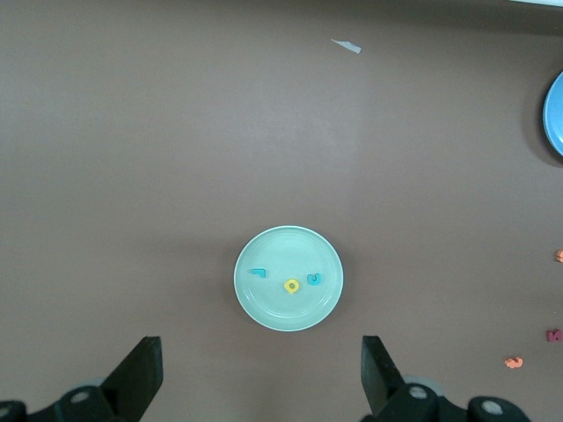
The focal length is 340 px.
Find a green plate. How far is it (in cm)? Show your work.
Position in the image: (288, 268)
Endpoints: (234, 278), (342, 278)
Size in pixels = 342 - 234 = 108 px
Actual size ≈ 19.6 cm
Distance from the camera = focal length * actual size / size in pixels = 340 * 19.6 / 108 = 61.7 cm
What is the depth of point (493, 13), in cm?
58.7
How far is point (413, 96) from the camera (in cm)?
60.4
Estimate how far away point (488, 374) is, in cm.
66.6
